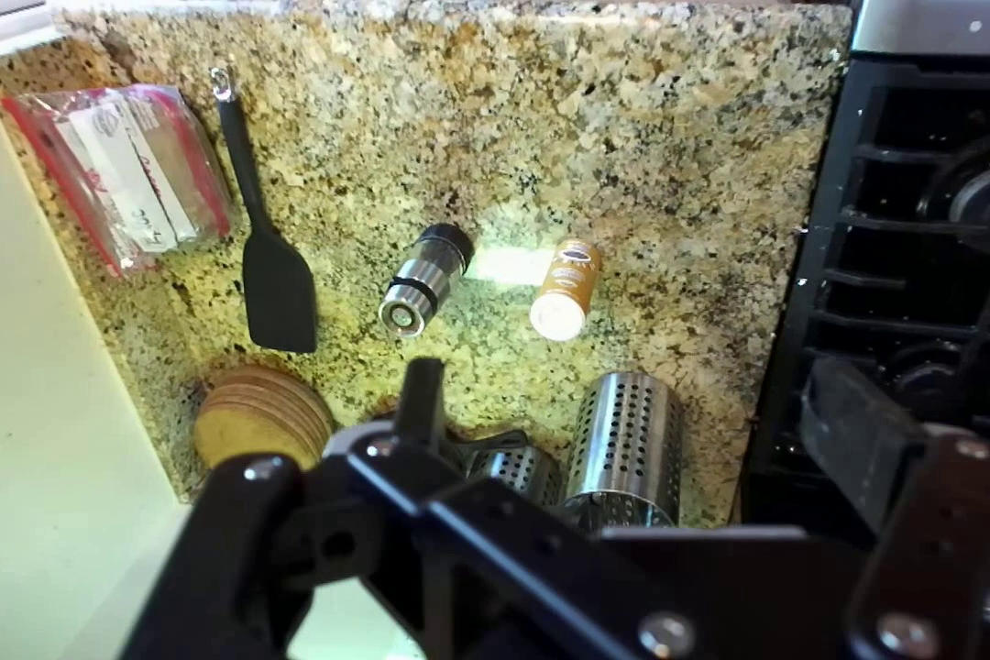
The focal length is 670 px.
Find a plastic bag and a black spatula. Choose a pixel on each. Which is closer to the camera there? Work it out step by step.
Plastic bag: at (117, 138), depth ≈ 66.5 cm
Black spatula: at (276, 273), depth ≈ 80.2 cm
Depths: 66.5 < 80.2
Answer: plastic bag
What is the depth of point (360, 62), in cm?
63.4
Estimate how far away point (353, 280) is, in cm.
78.8
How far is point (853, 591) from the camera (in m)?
0.080
